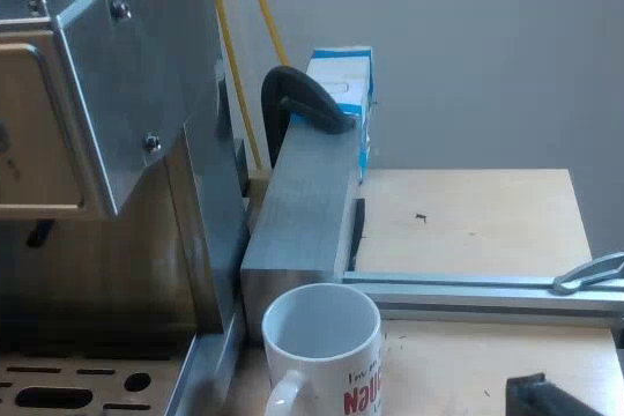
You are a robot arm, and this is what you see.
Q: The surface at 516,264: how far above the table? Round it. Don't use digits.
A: zero centimetres
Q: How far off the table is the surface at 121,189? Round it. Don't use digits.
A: twenty-three centimetres
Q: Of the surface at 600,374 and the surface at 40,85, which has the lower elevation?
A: the surface at 600,374
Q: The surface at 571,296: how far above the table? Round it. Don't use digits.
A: three centimetres
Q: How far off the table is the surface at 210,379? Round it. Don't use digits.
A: five centimetres
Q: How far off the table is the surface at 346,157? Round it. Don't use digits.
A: eight centimetres
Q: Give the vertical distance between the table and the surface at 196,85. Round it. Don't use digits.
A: twenty-three centimetres
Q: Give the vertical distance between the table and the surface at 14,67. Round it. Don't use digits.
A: thirty centimetres
